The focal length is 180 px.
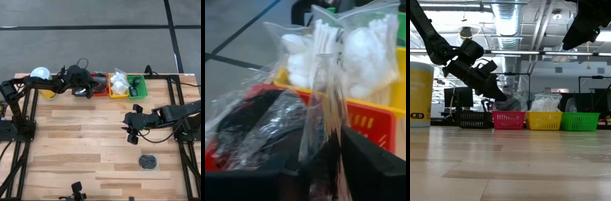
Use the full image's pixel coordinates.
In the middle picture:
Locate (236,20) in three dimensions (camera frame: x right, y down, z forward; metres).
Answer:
(-0.868, -1.012, 2.311)

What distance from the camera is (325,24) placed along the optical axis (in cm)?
20.6

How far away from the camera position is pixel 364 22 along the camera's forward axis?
19.1cm

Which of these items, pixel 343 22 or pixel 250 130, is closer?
pixel 250 130

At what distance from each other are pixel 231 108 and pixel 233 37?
2121 mm

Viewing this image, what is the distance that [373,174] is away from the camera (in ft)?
0.197

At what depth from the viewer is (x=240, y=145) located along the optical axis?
15.0cm

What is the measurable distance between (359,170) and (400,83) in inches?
7.10

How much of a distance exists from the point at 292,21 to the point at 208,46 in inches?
72.52

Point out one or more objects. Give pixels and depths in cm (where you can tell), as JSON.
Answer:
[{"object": "clear crinkly bag", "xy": [322, 106]}, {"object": "yellow tray", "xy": [400, 84], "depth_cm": 21.6}, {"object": "red tray", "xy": [370, 123], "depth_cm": 18.3}]

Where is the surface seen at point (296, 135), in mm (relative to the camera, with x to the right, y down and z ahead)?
(-6, 26, 133)

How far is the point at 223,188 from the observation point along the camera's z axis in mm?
35

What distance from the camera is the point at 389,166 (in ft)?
0.193

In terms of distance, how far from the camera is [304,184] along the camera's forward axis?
0.058 meters

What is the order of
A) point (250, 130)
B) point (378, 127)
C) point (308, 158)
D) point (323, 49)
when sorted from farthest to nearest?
point (323, 49), point (378, 127), point (250, 130), point (308, 158)

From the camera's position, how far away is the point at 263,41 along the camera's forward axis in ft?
6.391

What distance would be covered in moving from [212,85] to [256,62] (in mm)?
426

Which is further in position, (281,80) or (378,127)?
(281,80)
